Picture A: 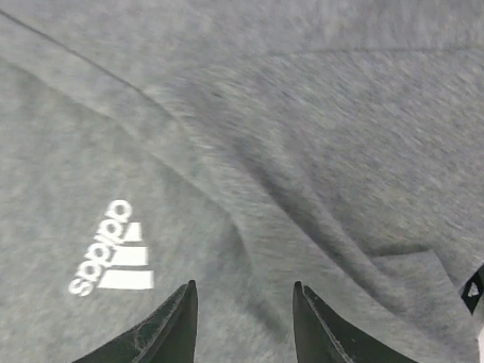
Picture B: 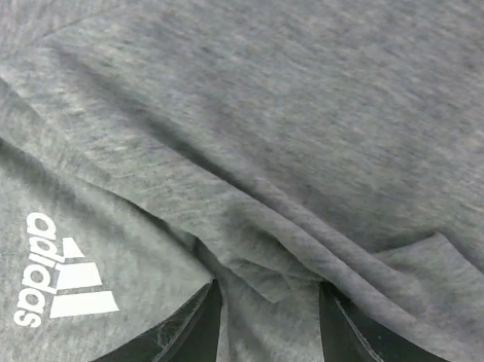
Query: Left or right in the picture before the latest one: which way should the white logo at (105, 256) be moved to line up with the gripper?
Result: right
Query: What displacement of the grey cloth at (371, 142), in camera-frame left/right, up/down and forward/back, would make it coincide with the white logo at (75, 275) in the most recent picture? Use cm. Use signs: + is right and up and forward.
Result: [-11.0, -4.7, +2.2]
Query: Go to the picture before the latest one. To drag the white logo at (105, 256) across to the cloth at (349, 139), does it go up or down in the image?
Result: up
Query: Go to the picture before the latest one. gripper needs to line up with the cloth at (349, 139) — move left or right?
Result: right
